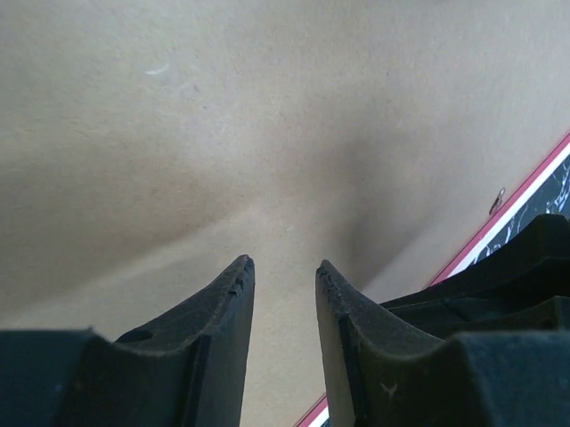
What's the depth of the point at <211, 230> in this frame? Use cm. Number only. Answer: 16.9
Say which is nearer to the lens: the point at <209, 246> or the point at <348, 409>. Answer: point at <348, 409>
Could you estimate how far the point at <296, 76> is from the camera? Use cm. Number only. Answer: 16.2
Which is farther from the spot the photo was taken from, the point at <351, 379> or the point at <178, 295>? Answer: point at <178, 295>
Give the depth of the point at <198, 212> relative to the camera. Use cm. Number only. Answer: 16.2
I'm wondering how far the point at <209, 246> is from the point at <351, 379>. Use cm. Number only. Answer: 11.7
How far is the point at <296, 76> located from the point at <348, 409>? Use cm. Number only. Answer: 13.2
